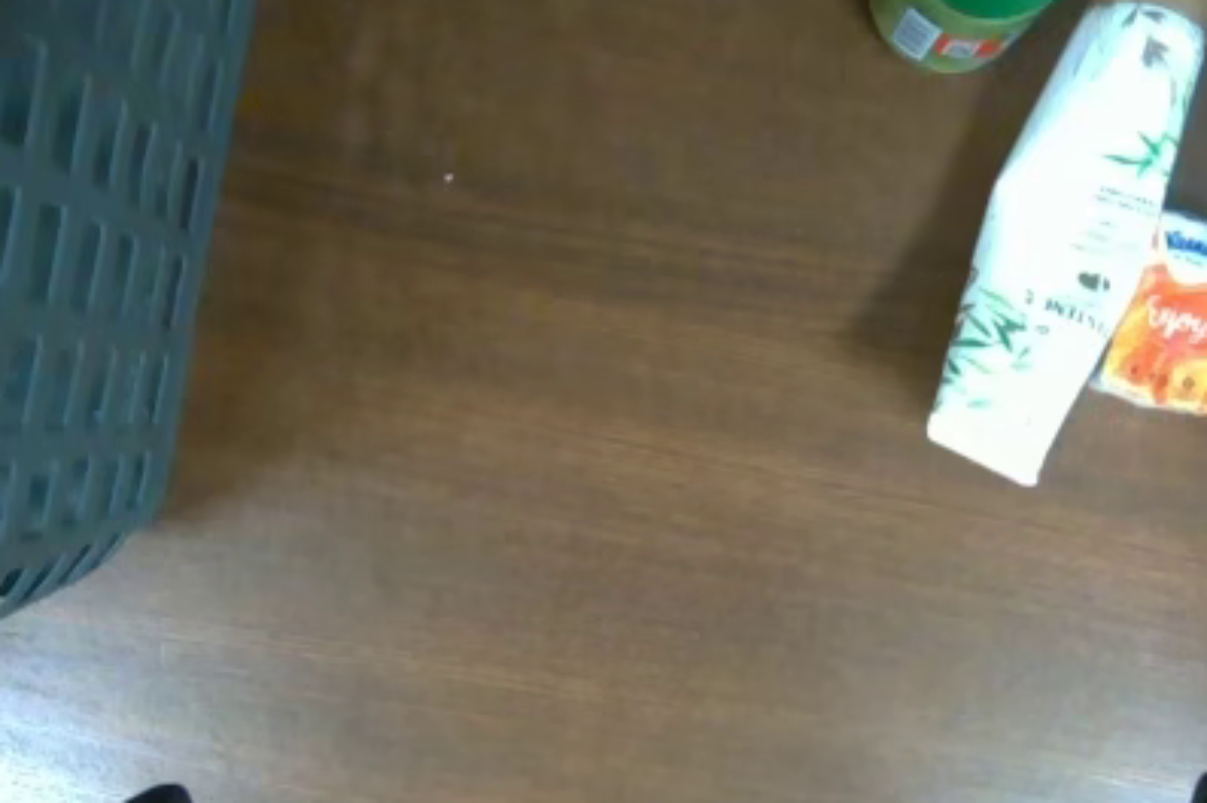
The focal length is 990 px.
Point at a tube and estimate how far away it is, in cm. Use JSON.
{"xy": [1059, 260], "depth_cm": 38.9}
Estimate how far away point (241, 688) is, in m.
0.42
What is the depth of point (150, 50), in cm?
31.9
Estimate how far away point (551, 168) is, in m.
0.41
